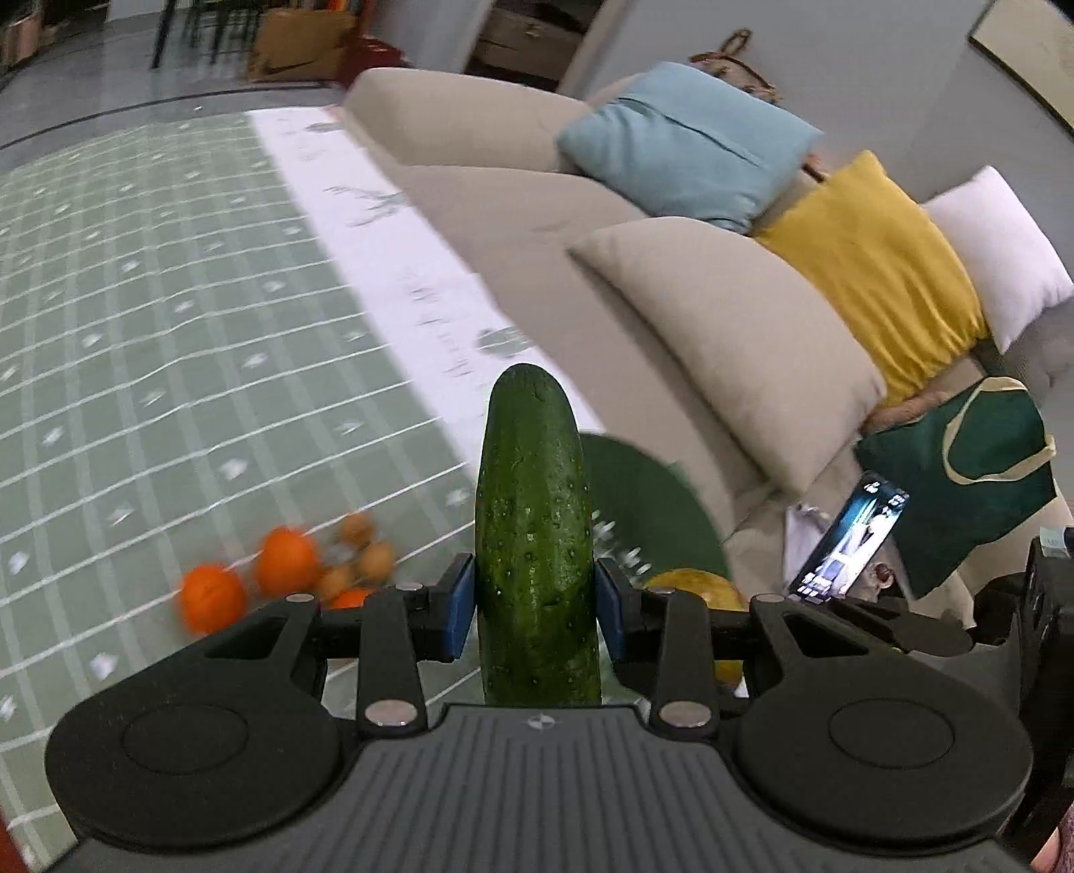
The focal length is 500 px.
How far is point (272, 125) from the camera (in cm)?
61.3
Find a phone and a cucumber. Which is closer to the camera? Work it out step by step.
Phone: at (874, 508), depth ≈ 42.5 cm
Cucumber: at (531, 520), depth ≈ 13.8 cm
Depths: 13.8 < 42.5
Closer: cucumber
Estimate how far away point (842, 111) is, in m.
0.814
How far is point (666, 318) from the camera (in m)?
0.590
